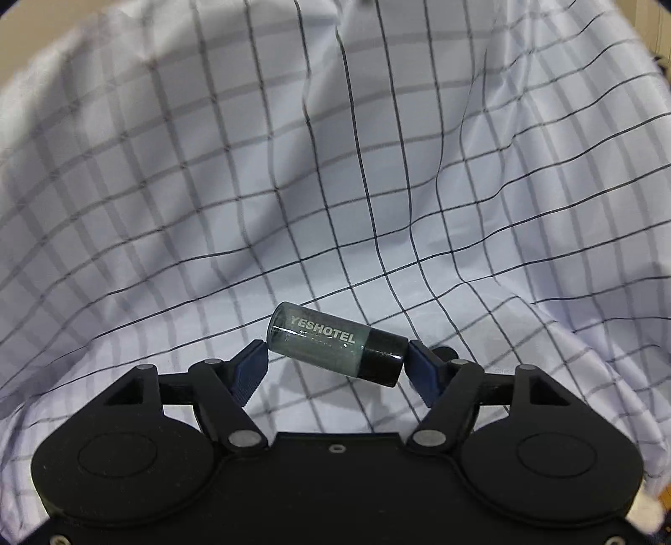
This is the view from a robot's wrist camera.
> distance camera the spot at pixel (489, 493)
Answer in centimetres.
Approx. 4.0 cm.
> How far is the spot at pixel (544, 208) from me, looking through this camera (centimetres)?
Approx. 25.5 cm.
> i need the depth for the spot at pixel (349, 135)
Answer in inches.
Approx. 8.7 in.
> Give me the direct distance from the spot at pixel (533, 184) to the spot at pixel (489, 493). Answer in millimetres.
Approx. 305 mm.
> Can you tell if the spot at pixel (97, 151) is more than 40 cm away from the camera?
No.
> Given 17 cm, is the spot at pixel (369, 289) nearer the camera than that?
No.
